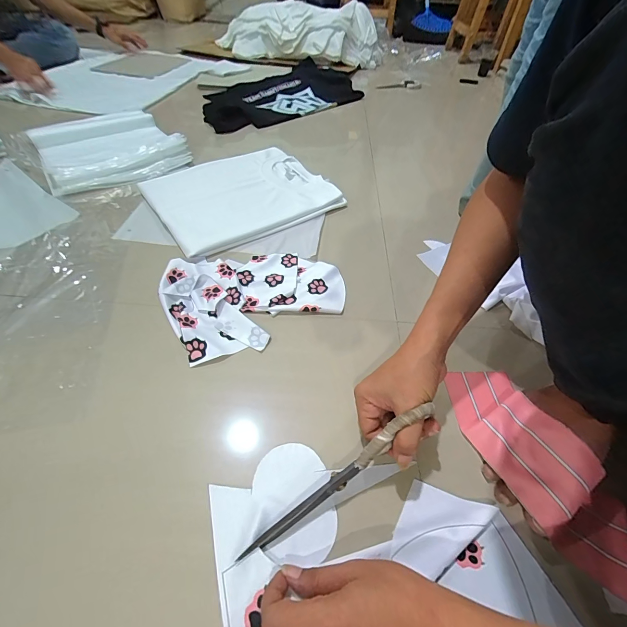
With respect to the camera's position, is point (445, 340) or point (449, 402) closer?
point (445, 340)

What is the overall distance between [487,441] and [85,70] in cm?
155.9

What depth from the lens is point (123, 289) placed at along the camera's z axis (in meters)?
0.539

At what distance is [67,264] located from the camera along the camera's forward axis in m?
0.561

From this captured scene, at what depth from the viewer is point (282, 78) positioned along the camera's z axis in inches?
49.36

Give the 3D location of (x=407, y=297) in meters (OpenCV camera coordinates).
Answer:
(0.165, -0.027, 0.571)

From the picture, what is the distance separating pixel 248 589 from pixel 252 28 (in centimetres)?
185.1

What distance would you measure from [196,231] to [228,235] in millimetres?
58

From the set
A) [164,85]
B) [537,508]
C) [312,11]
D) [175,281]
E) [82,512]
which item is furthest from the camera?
[312,11]

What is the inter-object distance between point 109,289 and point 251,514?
1.367 ft

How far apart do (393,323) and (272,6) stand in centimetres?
161.4

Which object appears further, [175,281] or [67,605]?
[175,281]

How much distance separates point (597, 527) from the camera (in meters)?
0.353

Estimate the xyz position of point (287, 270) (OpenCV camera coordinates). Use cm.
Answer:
(-4.7, -7.7, 58.8)

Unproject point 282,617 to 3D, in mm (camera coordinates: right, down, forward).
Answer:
(-24, 237, 254)

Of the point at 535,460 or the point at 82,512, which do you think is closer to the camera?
the point at 535,460

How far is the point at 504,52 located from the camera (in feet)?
4.923

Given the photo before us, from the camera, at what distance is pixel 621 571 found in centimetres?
32.2

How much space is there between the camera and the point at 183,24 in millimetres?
1720

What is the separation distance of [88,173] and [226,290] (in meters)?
0.463

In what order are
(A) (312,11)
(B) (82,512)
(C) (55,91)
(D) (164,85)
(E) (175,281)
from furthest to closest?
(A) (312,11)
(D) (164,85)
(C) (55,91)
(E) (175,281)
(B) (82,512)

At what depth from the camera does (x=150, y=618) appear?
38.1cm

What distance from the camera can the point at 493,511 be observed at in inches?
13.57
